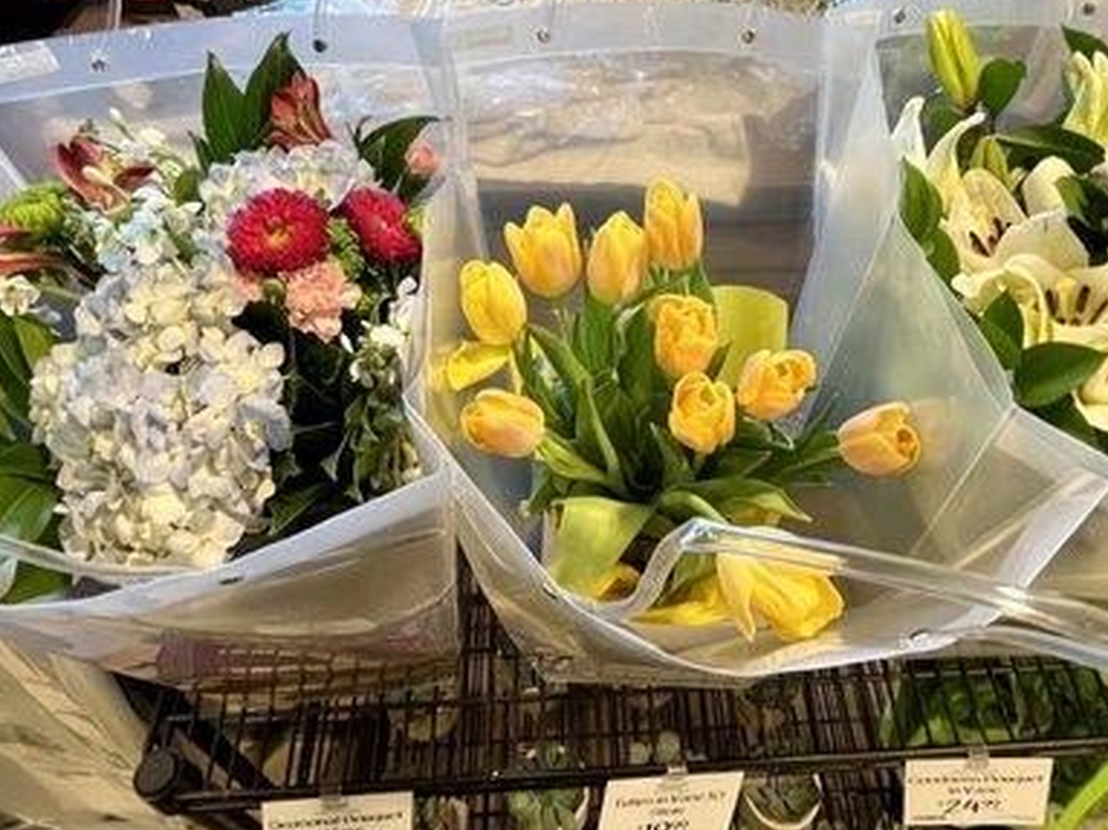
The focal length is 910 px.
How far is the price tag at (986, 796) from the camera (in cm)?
59.8
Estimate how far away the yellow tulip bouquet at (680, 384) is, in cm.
53.3
